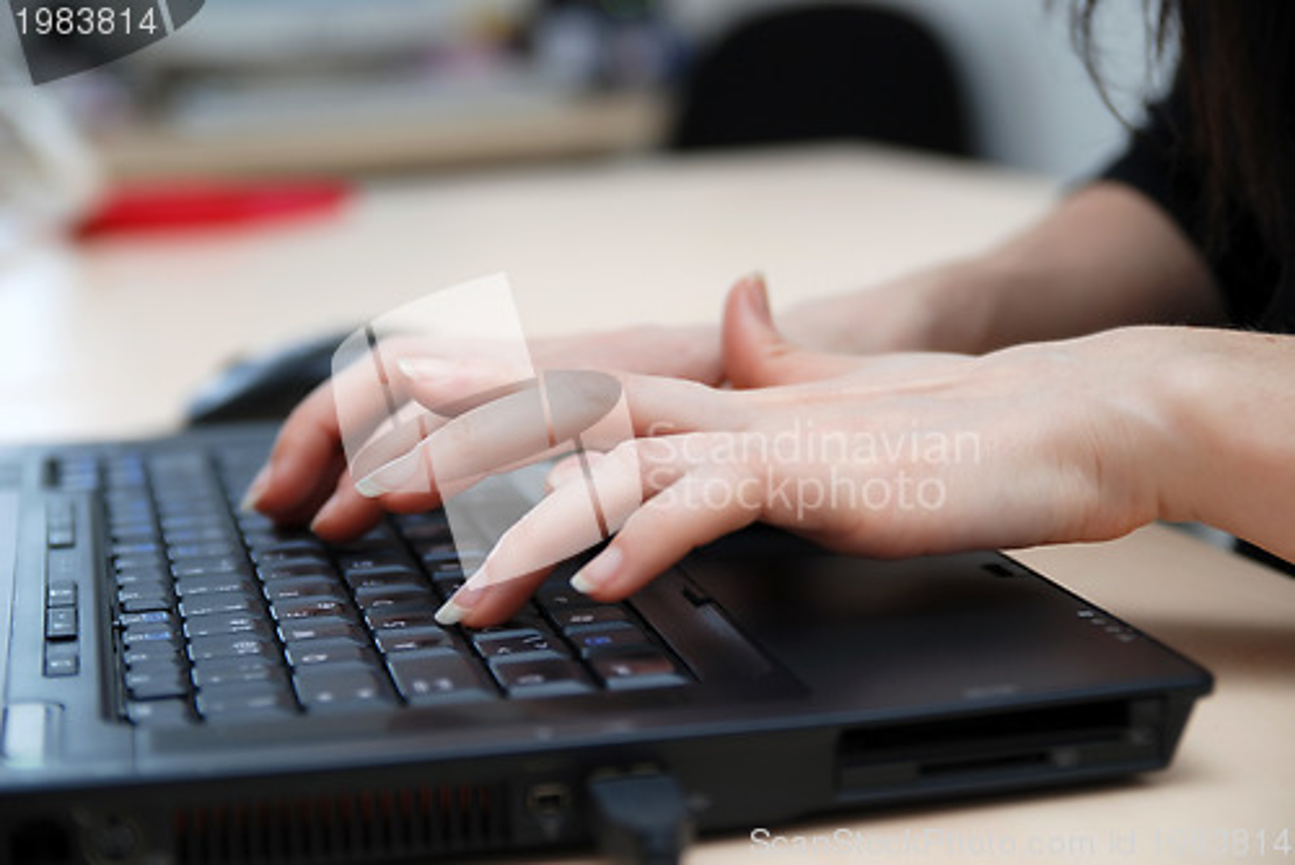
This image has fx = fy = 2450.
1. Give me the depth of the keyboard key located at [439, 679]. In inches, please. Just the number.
17.1
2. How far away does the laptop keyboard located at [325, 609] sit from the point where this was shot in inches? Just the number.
18.8
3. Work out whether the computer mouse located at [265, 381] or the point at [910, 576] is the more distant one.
computer mouse located at [265, 381]
